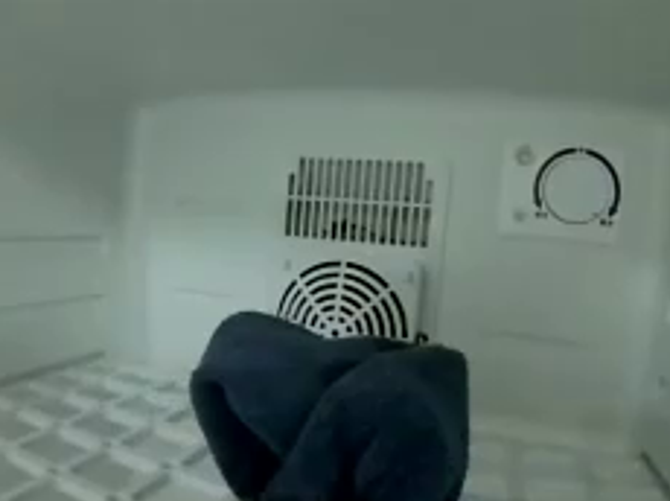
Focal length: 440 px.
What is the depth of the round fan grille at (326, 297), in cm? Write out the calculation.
Real span ≈ 7.3 cm
Opposite edges: (281, 296), (403, 301)
Span in the image = sqrt((403 - 281)^2 + (301 - 296)^2) = 122 px
Distance = focal length * real span / span in the image = 440 * 7.3 / 122 = 26.3 cm
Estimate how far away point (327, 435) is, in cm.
10.4
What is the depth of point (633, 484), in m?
0.185
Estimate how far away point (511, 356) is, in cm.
23.6
